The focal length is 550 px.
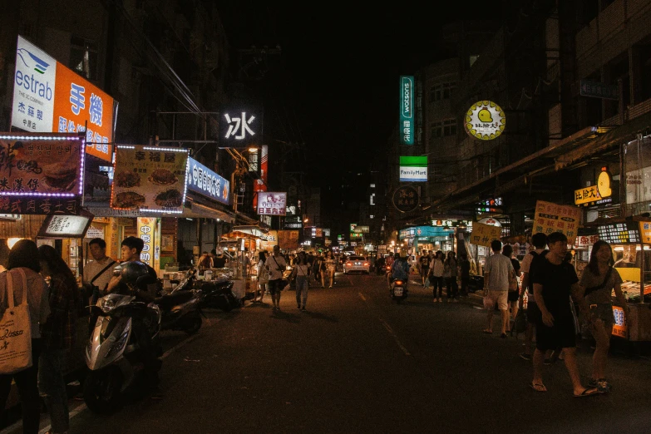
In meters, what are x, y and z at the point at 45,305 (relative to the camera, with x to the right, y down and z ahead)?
(-2.48, 0.78, 4.86)

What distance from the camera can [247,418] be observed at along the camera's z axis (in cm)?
588

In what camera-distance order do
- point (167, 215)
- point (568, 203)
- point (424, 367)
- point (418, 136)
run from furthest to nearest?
point (418, 136), point (568, 203), point (167, 215), point (424, 367)

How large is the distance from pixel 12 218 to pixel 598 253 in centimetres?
914

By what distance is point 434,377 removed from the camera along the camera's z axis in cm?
777

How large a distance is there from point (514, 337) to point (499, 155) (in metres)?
18.1

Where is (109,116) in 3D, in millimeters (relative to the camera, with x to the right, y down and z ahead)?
(-5655, -2621, 14367)

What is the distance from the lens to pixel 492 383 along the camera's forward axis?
7426 mm

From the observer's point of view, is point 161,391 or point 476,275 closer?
point 161,391

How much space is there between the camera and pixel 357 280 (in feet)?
122

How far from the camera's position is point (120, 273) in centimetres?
691

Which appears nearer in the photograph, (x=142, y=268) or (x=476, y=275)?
(x=142, y=268)

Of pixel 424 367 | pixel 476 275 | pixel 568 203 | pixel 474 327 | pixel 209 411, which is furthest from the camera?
pixel 476 275

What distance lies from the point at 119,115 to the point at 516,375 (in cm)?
1474

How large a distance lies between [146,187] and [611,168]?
13254 mm

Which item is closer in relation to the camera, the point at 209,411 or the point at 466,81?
the point at 209,411

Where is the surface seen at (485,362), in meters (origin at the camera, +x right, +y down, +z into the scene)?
(2.57, 2.35, 8.83)

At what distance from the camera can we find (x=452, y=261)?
20.4 meters

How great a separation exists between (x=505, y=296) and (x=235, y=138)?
10734mm

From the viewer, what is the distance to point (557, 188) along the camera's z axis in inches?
787

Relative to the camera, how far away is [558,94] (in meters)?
20.0

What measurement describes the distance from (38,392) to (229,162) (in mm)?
32804

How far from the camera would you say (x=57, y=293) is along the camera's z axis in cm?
527
